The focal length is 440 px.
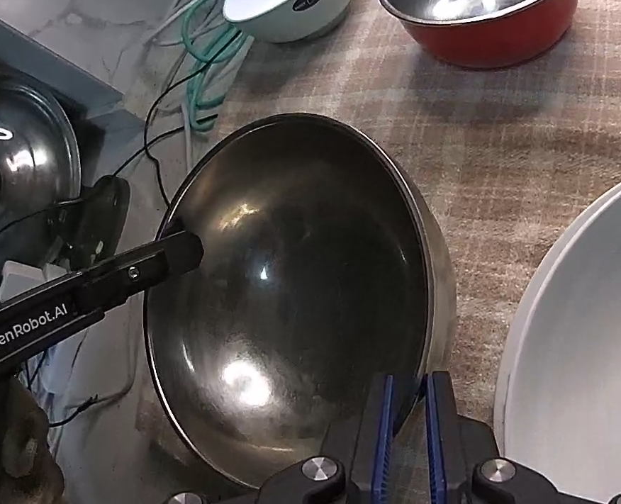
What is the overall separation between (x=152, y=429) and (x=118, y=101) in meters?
0.391

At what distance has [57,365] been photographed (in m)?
0.464

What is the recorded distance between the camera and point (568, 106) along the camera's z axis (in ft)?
0.607

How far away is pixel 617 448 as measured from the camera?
0.408 ft

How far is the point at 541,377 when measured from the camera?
12.2cm

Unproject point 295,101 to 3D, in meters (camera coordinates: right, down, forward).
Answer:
(-0.014, -0.108, 0.304)

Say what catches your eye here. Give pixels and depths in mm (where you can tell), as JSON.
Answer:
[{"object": "large steel bowl", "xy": [293, 289], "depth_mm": 199}, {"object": "pot lid", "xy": [16, 147]}]

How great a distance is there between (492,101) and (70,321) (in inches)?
8.69

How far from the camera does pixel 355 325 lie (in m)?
0.178

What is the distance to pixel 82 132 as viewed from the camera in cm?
59.8

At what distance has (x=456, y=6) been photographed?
22.5 centimetres

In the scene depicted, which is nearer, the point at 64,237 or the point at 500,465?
the point at 500,465

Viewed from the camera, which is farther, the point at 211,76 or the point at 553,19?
the point at 211,76

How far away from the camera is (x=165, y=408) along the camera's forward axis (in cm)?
18.8

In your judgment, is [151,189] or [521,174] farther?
[151,189]

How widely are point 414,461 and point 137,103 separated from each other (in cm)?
49.0

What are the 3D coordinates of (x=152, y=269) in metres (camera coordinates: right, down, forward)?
(-0.070, 0.007, 0.185)

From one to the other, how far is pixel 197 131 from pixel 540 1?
34.9cm
